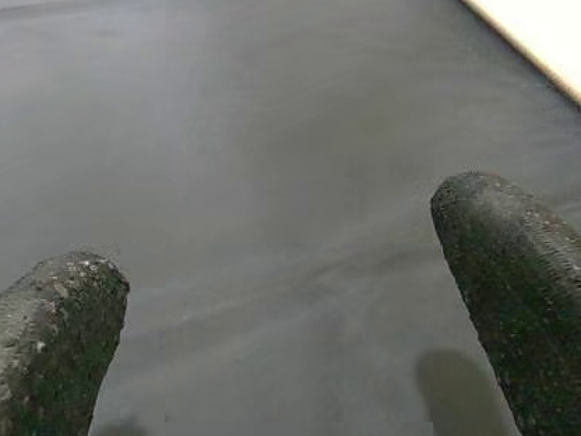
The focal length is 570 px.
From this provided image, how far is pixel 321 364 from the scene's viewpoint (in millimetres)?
151

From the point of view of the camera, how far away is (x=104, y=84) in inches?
9.43

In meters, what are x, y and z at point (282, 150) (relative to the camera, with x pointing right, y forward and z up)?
(-0.003, 0.215, 0.026)

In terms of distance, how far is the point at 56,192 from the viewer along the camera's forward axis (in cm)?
19.0

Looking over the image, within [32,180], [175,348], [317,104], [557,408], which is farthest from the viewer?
[317,104]

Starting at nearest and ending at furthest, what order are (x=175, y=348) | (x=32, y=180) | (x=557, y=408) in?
(x=557, y=408) → (x=175, y=348) → (x=32, y=180)

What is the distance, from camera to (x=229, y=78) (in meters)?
0.250

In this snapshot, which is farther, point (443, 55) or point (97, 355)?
point (443, 55)

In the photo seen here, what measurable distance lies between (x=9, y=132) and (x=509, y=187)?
0.188 metres

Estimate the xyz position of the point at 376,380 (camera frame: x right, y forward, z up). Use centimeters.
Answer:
(2.2, 14.9, -4.3)

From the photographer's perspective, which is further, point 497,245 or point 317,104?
point 317,104

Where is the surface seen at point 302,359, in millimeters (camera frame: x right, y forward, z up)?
(3, 152, -38)

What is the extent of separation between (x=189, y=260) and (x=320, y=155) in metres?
0.070

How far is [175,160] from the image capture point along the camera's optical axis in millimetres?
206

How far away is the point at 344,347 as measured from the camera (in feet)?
0.510

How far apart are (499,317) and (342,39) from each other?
0.222 m

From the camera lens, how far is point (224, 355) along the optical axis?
15.0 centimetres

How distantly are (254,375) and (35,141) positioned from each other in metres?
0.128

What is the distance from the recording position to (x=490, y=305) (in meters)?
0.088

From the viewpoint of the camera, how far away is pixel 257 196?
19.6 cm

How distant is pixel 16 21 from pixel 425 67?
0.202 m

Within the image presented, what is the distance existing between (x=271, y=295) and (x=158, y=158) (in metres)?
0.074

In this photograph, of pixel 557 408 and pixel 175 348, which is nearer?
pixel 557 408
